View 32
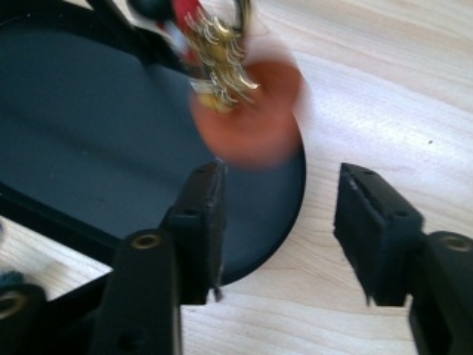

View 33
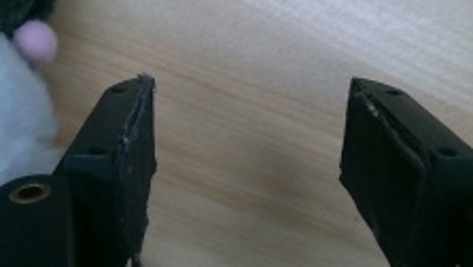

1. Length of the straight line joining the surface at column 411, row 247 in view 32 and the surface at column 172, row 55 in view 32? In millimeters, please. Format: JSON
{"estimate_mm": 225}
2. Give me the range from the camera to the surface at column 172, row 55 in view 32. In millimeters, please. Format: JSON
{"estimate_mm": 247}
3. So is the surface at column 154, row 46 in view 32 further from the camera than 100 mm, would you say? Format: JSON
{"estimate": true}
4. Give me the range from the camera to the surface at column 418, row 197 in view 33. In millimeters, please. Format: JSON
{"estimate_mm": 73}
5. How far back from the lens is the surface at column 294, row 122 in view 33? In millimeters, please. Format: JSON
{"estimate_mm": 126}
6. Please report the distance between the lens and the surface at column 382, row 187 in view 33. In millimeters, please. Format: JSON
{"estimate_mm": 85}
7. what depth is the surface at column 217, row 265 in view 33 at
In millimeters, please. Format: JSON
{"estimate_mm": 124}
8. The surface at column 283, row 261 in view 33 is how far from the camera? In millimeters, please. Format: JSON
{"estimate_mm": 125}
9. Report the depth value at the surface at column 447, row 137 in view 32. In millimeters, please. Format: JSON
{"estimate_mm": 218}
